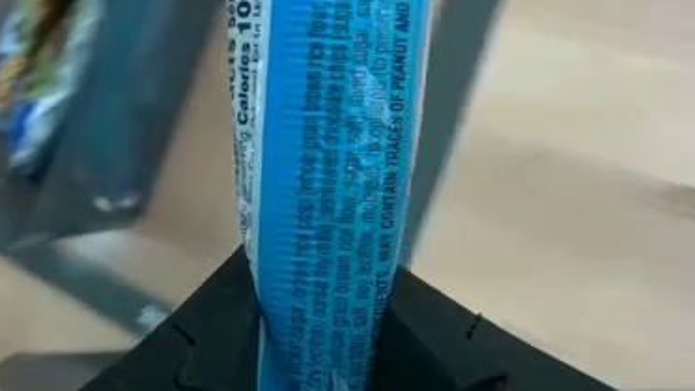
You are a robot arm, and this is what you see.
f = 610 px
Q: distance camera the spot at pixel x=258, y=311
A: 80 mm.
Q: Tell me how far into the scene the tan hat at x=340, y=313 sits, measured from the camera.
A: No tan hat in view.
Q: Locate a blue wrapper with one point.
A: x=322, y=118
